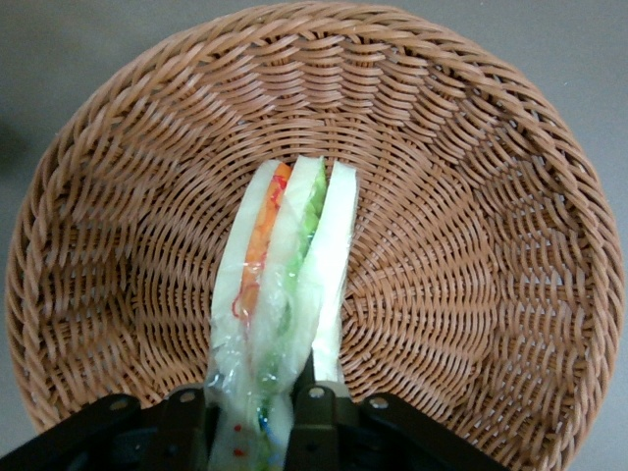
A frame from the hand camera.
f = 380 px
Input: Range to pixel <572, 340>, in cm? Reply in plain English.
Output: 19.3 centimetres or so.
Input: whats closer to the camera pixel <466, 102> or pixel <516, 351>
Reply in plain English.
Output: Pixel <466, 102> is nearer.
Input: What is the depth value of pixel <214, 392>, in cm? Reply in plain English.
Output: The camera is 13.0 centimetres from pixel <214, 392>.
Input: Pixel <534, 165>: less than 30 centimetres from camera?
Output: Yes
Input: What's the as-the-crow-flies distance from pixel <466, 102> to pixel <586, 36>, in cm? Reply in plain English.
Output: About 11.0 centimetres apart.
